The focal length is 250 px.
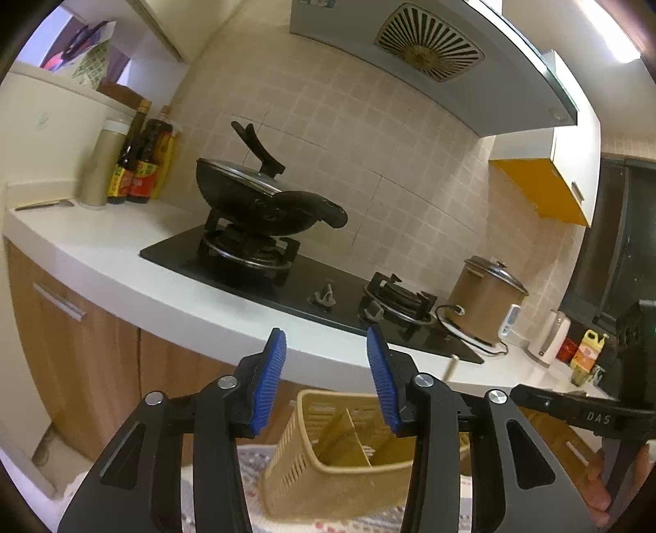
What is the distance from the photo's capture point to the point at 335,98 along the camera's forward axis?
722mm

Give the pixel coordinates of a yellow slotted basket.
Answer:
(328, 463)

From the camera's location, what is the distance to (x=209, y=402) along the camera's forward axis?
6.3 cm

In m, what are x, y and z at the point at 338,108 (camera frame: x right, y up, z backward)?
(0.038, 0.560, -0.735)

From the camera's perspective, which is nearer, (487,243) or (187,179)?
(187,179)

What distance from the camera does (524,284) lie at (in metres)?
1.051

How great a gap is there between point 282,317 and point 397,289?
40.1cm

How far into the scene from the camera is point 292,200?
34.3cm

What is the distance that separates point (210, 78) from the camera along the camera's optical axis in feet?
2.025

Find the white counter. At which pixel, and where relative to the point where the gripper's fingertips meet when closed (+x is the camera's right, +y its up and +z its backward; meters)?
(123, 263), offset (-0.278, 0.046, -0.130)

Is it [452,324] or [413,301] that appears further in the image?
[452,324]

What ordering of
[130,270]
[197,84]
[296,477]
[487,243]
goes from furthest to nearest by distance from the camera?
1. [487,243]
2. [197,84]
3. [130,270]
4. [296,477]

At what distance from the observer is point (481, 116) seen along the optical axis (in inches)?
27.56

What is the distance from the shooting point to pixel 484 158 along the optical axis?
866 millimetres

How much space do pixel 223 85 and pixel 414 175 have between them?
2.515 ft

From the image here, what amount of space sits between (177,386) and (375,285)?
50.4 centimetres

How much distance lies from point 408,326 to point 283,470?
44.6cm

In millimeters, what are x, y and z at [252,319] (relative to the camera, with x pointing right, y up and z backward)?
(-94, -60, -304)

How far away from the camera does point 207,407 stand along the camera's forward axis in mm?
61
